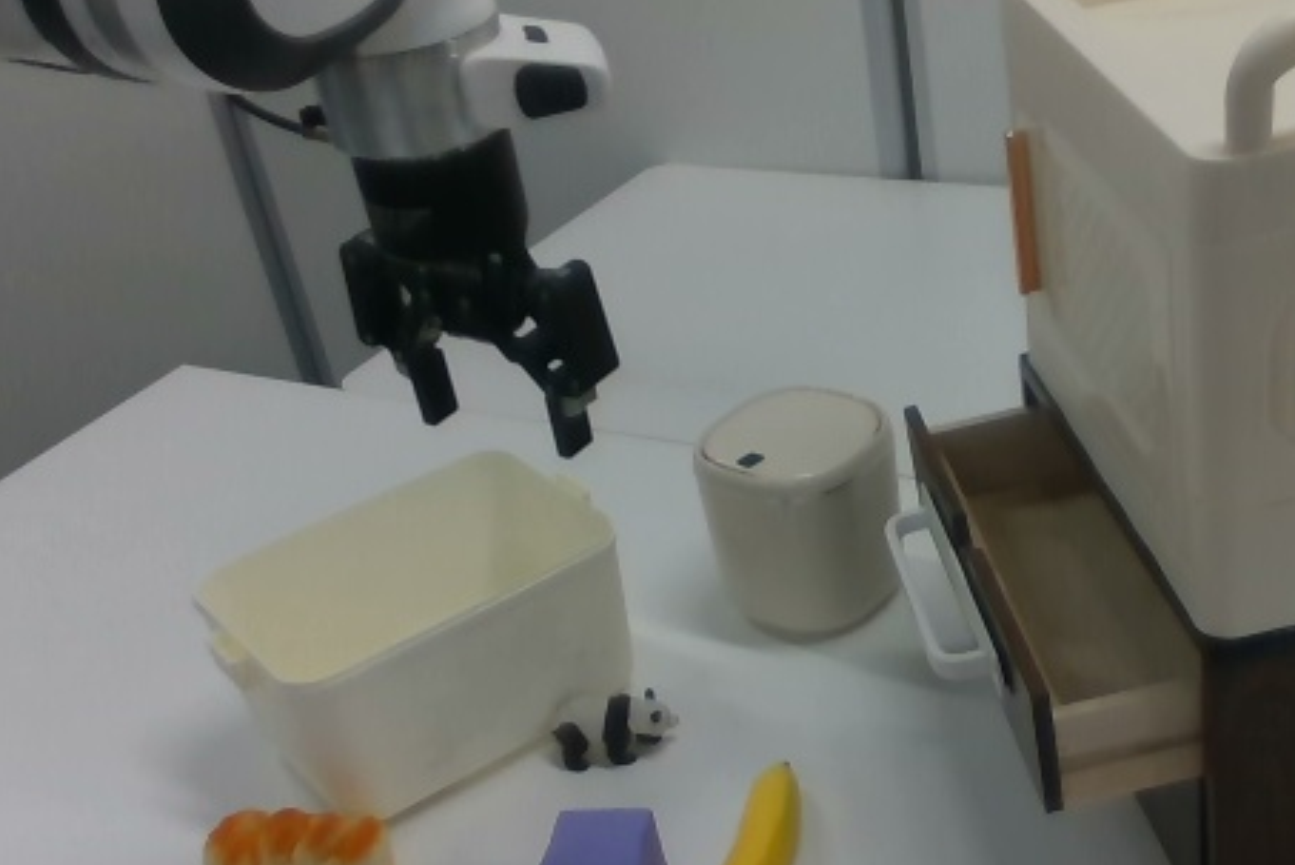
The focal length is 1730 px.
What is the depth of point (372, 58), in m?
0.748
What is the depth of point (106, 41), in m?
0.683
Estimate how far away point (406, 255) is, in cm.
81.3
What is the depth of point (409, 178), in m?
0.787
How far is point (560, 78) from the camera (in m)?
0.784
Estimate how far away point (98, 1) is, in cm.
66.7
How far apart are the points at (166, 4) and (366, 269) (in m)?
0.234
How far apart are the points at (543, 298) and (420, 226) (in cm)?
6.4
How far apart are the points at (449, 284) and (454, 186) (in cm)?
6.7
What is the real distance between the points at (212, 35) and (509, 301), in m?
0.205
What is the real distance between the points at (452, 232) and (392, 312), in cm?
12.5
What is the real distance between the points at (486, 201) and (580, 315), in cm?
6.8
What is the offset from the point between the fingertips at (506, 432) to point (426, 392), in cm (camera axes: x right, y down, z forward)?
-4.3, -2.1, 0.3
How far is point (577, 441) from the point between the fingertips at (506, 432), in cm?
5.6
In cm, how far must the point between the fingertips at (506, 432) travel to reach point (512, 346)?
7.8
